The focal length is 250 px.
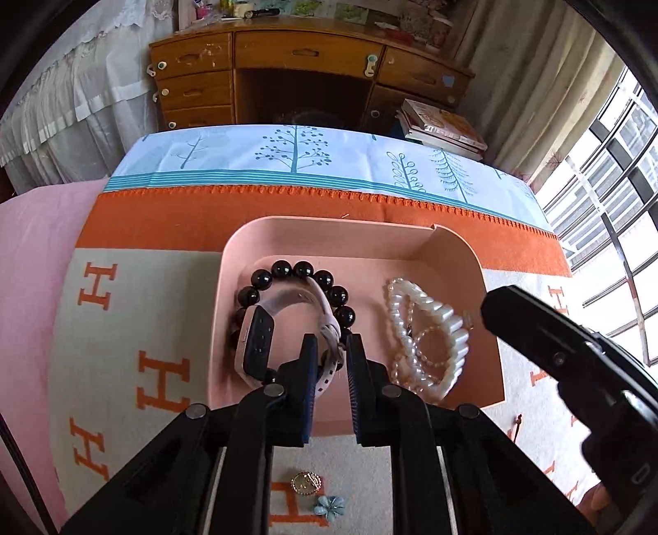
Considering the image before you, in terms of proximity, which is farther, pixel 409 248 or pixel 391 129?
pixel 391 129

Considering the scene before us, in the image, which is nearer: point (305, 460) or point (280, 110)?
point (305, 460)

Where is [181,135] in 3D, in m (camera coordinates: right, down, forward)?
(-0.193, -0.190, 0.255)

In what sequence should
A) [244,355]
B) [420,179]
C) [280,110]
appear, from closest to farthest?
1. [244,355]
2. [420,179]
3. [280,110]

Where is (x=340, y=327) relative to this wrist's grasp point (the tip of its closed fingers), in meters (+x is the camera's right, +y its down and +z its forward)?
(0.009, -0.003, 0.033)

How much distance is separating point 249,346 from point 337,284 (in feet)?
0.274

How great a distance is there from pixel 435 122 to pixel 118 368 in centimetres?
80.9

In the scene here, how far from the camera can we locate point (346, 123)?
99.0 cm

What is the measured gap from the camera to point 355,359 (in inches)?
3.76

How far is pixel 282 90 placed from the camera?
88.0 cm

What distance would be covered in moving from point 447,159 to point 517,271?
0.605 feet

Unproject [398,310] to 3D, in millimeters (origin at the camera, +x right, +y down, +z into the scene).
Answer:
(53, 24, 184)

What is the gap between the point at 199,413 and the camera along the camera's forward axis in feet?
0.201

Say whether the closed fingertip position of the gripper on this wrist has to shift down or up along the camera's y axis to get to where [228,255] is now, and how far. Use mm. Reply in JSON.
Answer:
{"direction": "up", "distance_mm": 49}

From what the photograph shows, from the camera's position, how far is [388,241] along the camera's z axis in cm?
18.4

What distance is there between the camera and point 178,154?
237mm

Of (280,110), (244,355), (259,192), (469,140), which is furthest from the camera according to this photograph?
(280,110)

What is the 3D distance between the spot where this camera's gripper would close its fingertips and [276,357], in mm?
48

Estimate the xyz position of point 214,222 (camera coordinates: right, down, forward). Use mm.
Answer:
(-99, -50, 201)

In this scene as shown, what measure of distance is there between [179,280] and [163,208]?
0.278 ft

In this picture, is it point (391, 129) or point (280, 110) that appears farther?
point (280, 110)

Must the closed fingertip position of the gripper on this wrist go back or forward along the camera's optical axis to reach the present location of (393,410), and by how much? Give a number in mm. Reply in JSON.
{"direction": "back", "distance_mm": 61}

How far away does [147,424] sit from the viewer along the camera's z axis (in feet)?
0.405

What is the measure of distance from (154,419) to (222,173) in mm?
231

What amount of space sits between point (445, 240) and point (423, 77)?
84.2 cm

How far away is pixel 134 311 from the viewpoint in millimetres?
157

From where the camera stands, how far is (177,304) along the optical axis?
166mm
